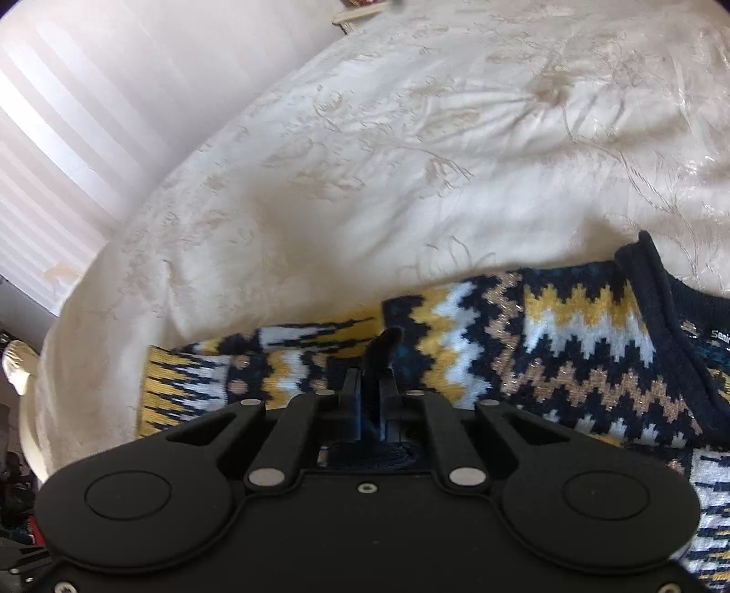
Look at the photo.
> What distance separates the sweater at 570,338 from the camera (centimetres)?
It's roughly 14.1 centimetres from the lens.
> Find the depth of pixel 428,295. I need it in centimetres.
The depth is 18.4 centimetres.
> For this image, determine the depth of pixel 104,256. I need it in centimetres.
It's 40.2 centimetres away.
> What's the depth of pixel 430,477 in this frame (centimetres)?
Roughly 5.7 centimetres from the viewpoint.
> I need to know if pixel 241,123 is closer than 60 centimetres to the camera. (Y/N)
Y
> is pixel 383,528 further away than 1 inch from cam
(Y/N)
Y
